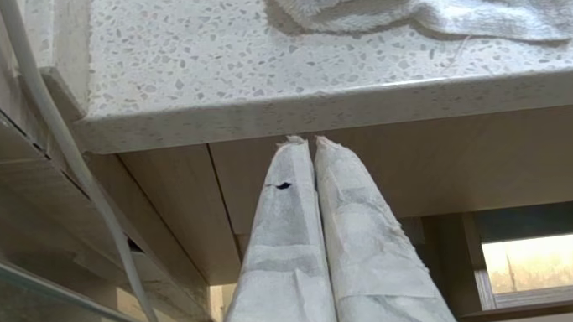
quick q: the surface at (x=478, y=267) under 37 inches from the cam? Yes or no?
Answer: Yes
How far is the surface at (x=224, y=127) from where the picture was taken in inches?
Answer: ~10.2 inches
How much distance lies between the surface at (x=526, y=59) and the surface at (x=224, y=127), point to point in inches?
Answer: ~5.7 inches
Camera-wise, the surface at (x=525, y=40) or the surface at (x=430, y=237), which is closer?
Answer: The surface at (x=525, y=40)
